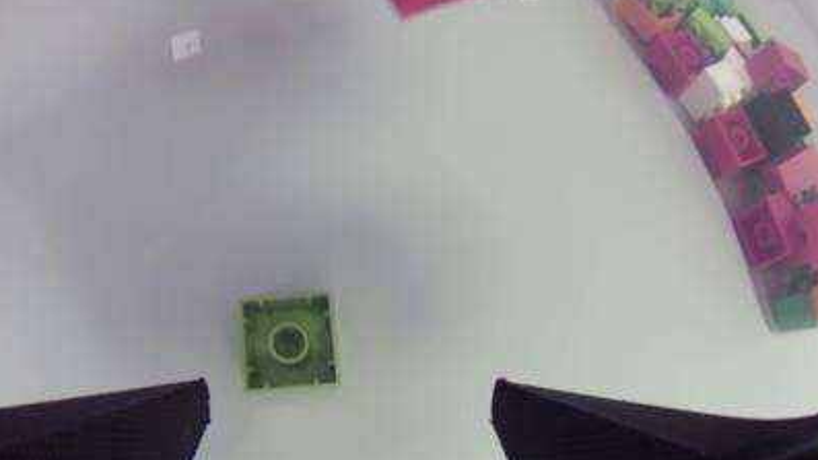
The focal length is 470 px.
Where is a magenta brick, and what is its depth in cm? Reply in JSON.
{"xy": [730, 141], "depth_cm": 18.1}
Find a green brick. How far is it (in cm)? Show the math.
Location: (289, 357)
Edges: (243, 345), (333, 338)
Apparent size = √((333 − 243)² + (345 − 338)²) = 90 px
Real size ≈ 3.1 cm
Distance from the camera = focal length × real size / apparent size = 470 × 3.1 / 90 = 16.2 cm
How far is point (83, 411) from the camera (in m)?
0.061
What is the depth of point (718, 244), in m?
0.194
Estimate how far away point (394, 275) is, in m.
0.181
